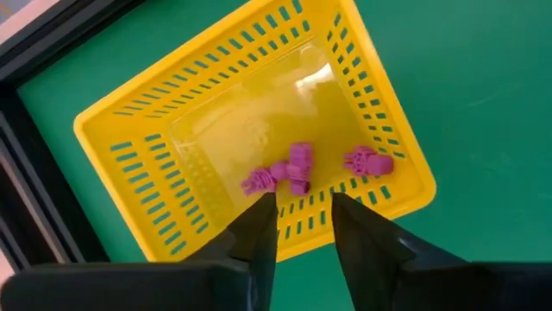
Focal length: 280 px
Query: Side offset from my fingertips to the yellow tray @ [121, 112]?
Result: 0.092m left or so.
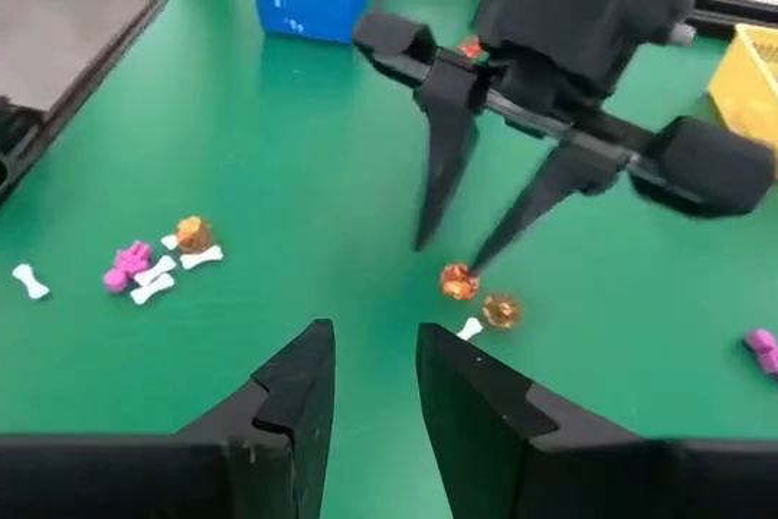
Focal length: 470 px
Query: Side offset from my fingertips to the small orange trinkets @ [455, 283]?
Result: 0.067m right or so.
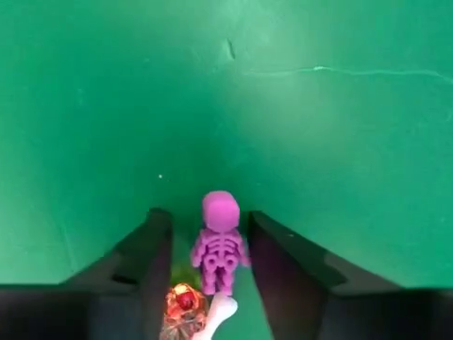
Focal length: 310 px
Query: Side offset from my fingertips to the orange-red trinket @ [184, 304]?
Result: 0.010m left or so.
